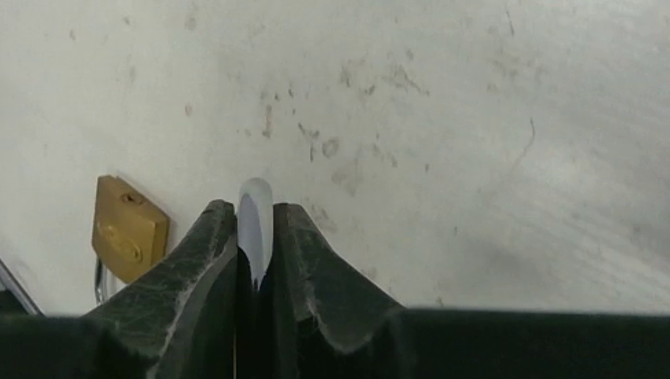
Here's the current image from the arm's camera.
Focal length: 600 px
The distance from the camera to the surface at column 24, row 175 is 473 millimetres.
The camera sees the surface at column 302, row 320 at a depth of 75 millimetres.
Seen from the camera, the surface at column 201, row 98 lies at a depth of 308 millimetres.
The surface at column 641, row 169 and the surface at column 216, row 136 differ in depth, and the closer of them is the surface at column 641, row 169.
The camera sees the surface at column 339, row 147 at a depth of 255 millimetres.
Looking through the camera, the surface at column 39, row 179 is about 455 millimetres away.
